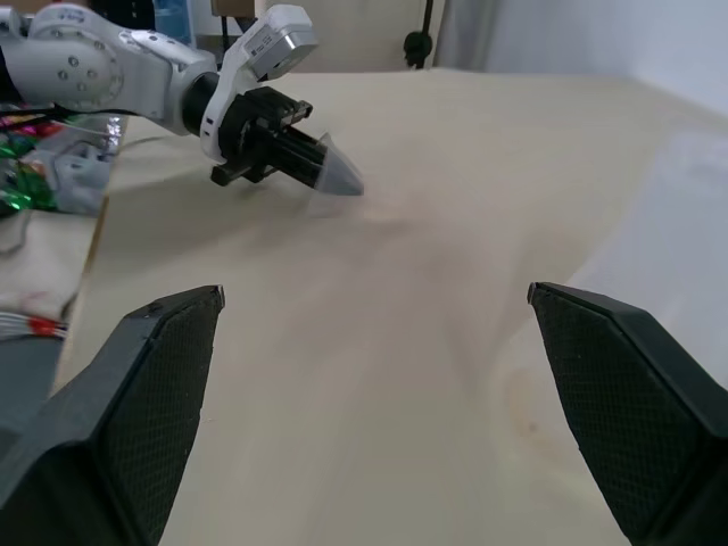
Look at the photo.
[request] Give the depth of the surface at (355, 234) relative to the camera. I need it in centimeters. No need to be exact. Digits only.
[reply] 33
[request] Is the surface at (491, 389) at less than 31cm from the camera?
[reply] Yes.
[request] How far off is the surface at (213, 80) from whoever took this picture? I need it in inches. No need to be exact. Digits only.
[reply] 12
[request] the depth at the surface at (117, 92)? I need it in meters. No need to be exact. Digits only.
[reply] 0.30
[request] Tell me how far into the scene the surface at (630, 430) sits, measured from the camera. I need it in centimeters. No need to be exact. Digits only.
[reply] 7
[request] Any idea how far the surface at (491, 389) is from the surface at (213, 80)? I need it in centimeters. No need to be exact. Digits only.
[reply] 27
